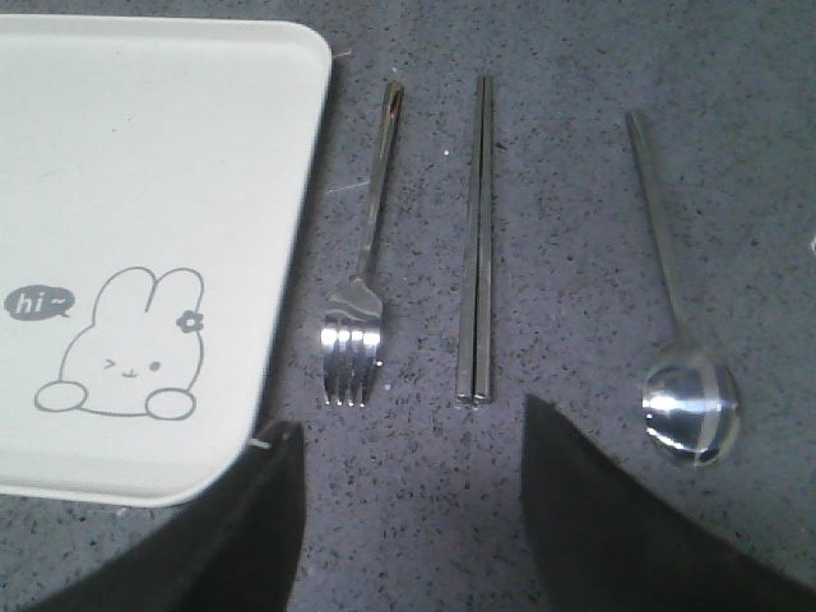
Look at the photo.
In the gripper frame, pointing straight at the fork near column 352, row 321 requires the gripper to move down.
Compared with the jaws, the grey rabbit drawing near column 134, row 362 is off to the left.
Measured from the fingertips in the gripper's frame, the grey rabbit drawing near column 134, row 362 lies 12 cm to the left, 5 cm down and 14 cm forward.
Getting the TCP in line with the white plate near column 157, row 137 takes 13 cm to the left and 3 cm up.
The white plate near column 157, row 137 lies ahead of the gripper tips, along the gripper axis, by 24 cm.
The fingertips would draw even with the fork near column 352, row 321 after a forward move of 15 cm.
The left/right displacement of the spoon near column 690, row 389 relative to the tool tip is 11 cm to the right.
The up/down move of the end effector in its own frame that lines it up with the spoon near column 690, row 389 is 5 cm down.
